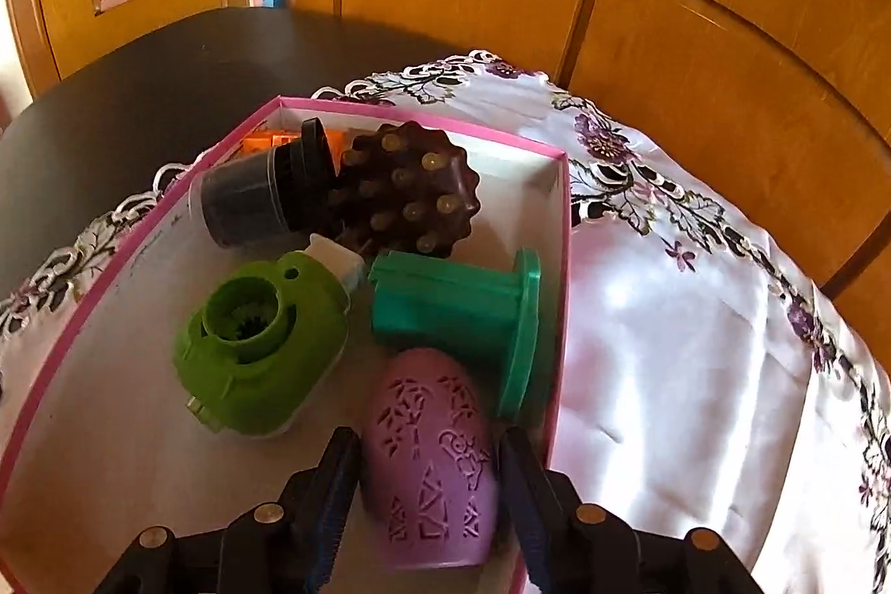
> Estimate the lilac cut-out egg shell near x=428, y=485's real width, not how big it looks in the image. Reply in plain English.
Probably around 1.5 in.
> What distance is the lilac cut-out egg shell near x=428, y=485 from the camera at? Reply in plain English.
It's 4.0 in away.
